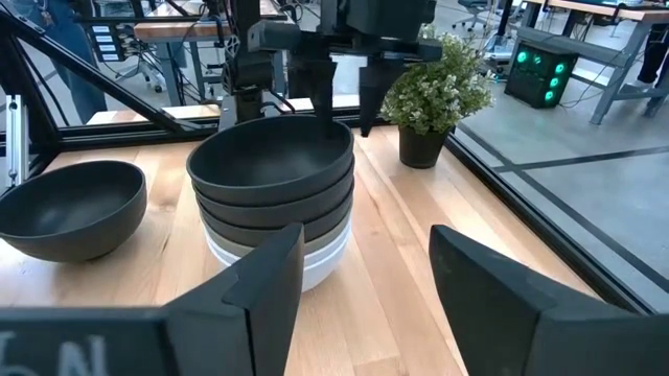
Do I correct left or right to get aligned with the top black bowl @ (x=273, y=157)? Answer in a sentence.
Pretty sure it's left.
how should the end effector move to reach the white bowl @ (x=325, y=256), relative to itself
Answer in a sentence.
Move the gripper 1.9 cm left, 10.8 cm down and 16.6 cm forward.
How far is the top black bowl @ (x=273, y=157) beyond where the jaws currently end, along the gripper axis? Tell me briefly.
27.2 cm from the fingertips.
